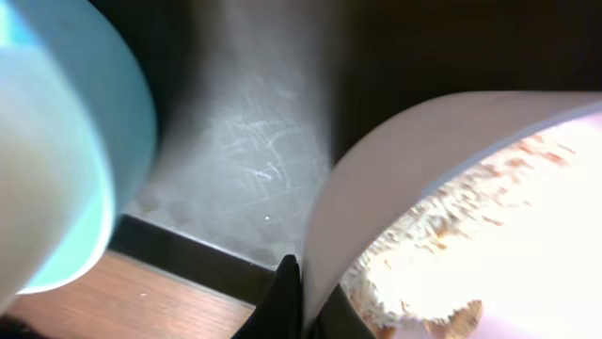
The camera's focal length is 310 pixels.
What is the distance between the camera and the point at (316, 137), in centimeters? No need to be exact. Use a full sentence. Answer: From the lens, the point at (316, 137) is about 12 centimeters away.
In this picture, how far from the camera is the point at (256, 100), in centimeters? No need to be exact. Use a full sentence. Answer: Along the camera's viewing axis, the point at (256, 100) is 12 centimeters out.
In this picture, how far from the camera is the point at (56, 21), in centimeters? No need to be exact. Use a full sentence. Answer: Measured from the camera, the point at (56, 21) is 8 centimeters away.
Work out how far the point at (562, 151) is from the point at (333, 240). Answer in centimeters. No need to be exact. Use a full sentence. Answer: The point at (562, 151) and the point at (333, 240) are 9 centimeters apart.
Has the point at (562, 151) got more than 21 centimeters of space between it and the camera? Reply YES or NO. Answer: NO
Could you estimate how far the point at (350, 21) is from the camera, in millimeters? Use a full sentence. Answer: The point at (350, 21) is at a depth of 104 millimeters.
